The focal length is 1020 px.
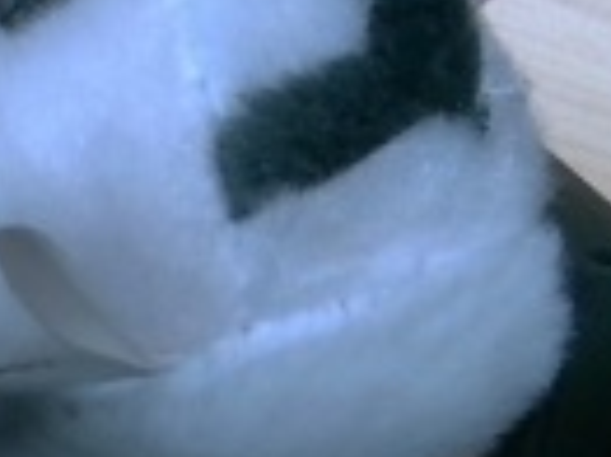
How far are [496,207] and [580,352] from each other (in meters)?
0.016

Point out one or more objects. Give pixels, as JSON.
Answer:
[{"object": "small plush toy", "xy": [165, 48]}]

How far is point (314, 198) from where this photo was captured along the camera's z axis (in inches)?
2.57

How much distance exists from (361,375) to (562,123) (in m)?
0.220

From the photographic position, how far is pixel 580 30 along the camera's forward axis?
27.8 centimetres

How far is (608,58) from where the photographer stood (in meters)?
0.279

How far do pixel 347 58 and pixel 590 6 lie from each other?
229mm

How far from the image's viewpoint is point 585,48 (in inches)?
10.95

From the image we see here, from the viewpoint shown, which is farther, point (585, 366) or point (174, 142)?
point (585, 366)

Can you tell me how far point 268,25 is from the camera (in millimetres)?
63

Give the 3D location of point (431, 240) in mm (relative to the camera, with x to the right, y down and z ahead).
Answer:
(8, 1, 71)

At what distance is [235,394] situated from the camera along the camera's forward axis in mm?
67

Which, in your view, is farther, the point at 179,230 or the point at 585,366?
the point at 585,366

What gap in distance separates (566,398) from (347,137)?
32mm

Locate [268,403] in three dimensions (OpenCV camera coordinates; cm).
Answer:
(-0.3, 1.1, 6.7)

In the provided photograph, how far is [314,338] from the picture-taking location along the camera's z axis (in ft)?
0.222

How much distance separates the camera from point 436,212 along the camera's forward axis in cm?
7.1
